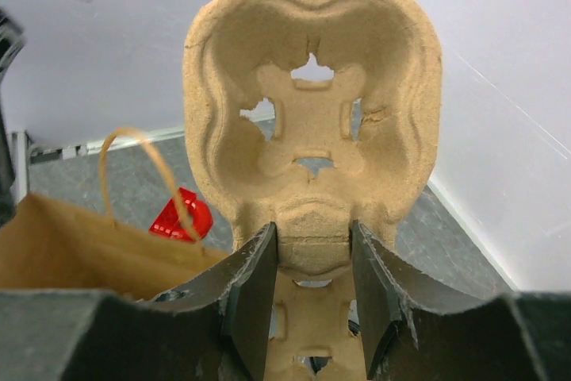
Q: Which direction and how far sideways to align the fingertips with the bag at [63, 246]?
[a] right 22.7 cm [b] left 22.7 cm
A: [b] left 22.7 cm
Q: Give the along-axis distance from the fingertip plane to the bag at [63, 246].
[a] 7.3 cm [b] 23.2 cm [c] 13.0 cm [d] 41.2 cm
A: [a] 7.3 cm
